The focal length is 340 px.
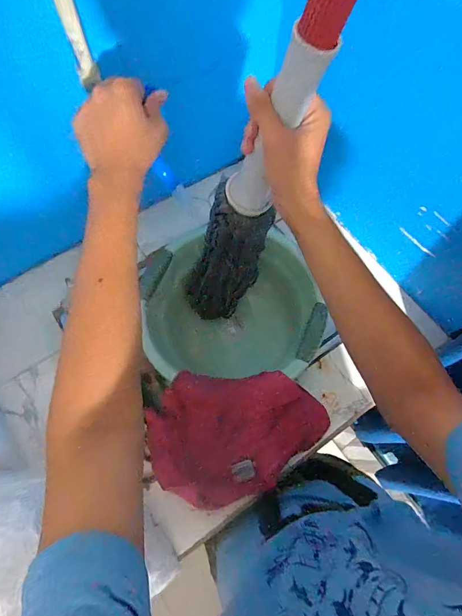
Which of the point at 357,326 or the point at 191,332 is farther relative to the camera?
the point at 191,332

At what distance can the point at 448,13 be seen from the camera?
1.360 ft

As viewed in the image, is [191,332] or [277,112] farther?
[191,332]

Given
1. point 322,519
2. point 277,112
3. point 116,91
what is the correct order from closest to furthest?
1. point 277,112
2. point 116,91
3. point 322,519

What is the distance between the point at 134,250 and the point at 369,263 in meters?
0.58

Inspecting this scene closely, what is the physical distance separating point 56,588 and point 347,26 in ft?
2.33

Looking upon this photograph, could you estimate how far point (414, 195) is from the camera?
56.2 centimetres

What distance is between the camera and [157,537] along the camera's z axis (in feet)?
1.69

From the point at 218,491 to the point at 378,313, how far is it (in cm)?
40.3

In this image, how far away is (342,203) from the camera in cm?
70.7

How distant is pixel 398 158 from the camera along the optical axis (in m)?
0.56

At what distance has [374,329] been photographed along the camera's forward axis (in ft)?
1.13

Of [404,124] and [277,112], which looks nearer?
[277,112]

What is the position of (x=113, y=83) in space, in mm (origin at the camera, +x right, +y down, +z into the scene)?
(-118, -225, 337)

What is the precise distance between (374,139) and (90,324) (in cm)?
54.8

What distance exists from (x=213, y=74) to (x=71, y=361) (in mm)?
599

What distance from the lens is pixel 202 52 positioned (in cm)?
60.0

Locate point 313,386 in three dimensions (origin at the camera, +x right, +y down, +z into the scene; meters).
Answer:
(0.155, 0.149, 0.634)

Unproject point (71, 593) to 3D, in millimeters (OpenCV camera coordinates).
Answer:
(-90, 161, 189)

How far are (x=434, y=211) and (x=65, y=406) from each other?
22.97 inches

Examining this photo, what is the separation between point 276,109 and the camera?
290 millimetres

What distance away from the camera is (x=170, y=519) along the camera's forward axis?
53.7 cm

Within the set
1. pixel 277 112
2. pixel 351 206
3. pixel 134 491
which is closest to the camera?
pixel 134 491
